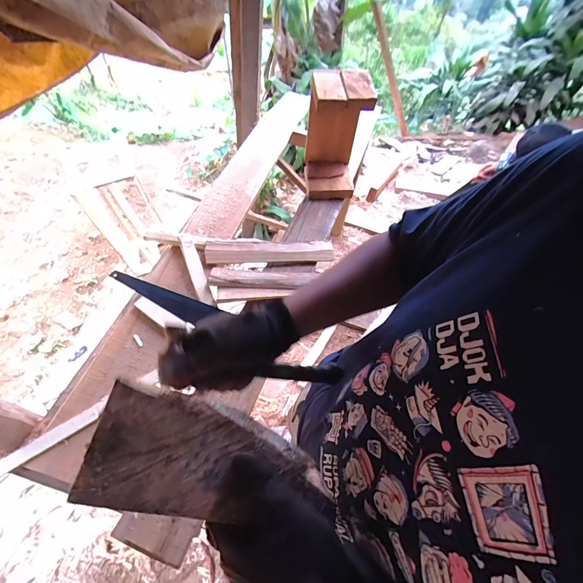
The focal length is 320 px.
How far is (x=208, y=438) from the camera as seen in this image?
27.5 cm

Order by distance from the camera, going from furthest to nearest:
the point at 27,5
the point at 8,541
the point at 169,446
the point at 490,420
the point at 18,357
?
the point at 18,357, the point at 8,541, the point at 27,5, the point at 169,446, the point at 490,420

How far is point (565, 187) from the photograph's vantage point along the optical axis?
0.709 feet

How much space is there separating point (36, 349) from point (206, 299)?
1.81 metres

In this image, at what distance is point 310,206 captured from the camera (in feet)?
3.99

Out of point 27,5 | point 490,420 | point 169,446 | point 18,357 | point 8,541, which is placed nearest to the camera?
point 490,420

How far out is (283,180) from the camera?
7.495 feet

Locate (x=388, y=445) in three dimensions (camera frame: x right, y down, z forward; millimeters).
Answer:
(86, 138, 283)

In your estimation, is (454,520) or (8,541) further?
(8,541)

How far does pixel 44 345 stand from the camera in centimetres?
208.5

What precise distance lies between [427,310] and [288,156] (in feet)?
6.73

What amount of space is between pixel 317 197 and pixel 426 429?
1104 millimetres

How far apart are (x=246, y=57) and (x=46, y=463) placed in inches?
67.15

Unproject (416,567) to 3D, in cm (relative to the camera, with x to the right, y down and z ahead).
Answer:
(9.1, 20.2, 23.2)

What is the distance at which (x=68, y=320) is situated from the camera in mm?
2246

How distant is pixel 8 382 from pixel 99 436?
2.33m

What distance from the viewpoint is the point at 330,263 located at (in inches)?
41.52

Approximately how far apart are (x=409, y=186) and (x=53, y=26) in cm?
203.9

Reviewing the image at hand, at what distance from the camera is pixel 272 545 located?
0.26m

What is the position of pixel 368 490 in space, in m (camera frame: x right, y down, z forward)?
(0.071, 0.181, 0.289)

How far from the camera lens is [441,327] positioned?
0.25 m

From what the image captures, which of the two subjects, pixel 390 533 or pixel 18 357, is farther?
pixel 18 357
